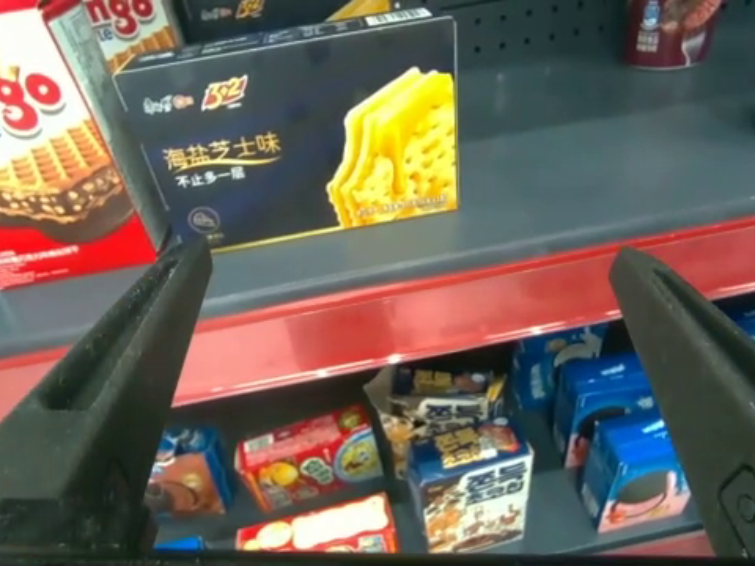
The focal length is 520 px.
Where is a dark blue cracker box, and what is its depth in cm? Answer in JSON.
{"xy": [293, 135], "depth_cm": 25.0}
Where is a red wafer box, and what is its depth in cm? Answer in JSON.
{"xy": [8, 142], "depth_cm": 23.8}
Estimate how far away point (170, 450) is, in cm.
51.4
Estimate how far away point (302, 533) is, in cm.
46.7
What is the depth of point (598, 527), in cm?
50.1
